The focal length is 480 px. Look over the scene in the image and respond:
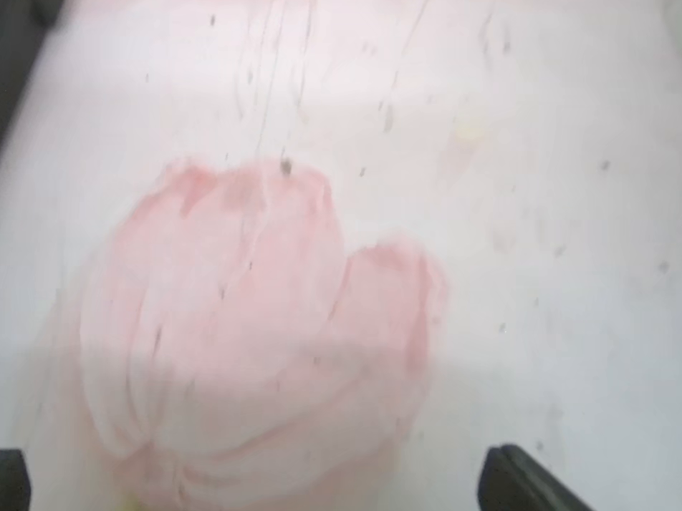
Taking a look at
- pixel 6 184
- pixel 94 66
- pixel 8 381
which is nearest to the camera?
pixel 8 381

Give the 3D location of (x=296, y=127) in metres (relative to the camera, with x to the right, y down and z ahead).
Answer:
(-0.018, -0.046, 0.181)

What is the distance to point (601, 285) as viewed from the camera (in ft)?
0.530

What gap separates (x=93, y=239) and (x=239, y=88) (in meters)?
0.081

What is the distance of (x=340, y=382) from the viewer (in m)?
0.143

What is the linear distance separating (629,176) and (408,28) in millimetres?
97

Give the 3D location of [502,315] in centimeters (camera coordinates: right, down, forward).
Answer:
(4.5, 1.6, 15.5)

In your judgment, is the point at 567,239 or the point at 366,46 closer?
the point at 567,239

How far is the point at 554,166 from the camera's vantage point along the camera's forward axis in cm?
18.0

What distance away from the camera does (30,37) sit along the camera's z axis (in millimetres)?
175

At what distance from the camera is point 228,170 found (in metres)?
0.171

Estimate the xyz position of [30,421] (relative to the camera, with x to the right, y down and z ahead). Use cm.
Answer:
(-9.0, 4.5, 13.0)

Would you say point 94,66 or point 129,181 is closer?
point 129,181

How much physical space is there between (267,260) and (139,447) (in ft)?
0.207

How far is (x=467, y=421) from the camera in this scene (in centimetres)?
14.2

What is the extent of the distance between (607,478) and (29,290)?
0.562 feet

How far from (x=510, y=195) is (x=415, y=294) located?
49 millimetres

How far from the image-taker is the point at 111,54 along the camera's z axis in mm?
194

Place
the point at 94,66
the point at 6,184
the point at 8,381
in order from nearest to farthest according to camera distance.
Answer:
the point at 8,381 → the point at 6,184 → the point at 94,66

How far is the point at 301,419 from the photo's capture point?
0.138 m

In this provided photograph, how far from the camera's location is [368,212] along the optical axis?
6.58 inches

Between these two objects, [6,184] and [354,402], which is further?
[6,184]

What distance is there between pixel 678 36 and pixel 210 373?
213mm
